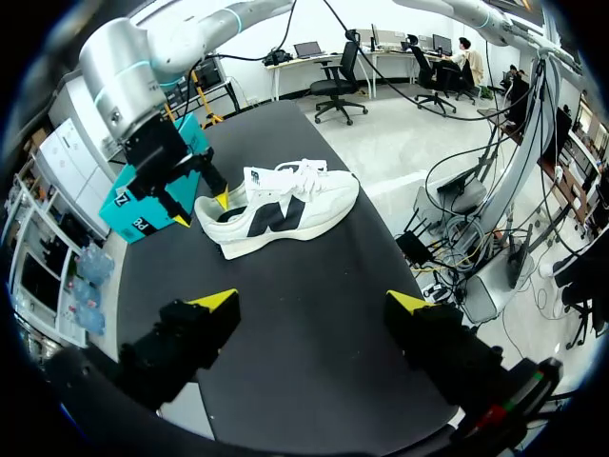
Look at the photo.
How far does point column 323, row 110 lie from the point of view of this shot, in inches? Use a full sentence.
In this image, the depth of point column 323, row 110 is roughly 83.3 inches.
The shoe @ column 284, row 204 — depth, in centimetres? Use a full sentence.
In camera coordinates, the shoe @ column 284, row 204 has a depth of 31.4 centimetres.
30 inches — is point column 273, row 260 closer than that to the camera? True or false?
True
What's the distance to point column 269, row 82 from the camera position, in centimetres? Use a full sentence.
Relative to the camera, point column 269, row 82 sits at a depth of 257.7 centimetres.
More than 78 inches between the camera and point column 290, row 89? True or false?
True
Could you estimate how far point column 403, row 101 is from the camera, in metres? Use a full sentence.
The distance from the camera to point column 403, row 101 is 2.337 metres.
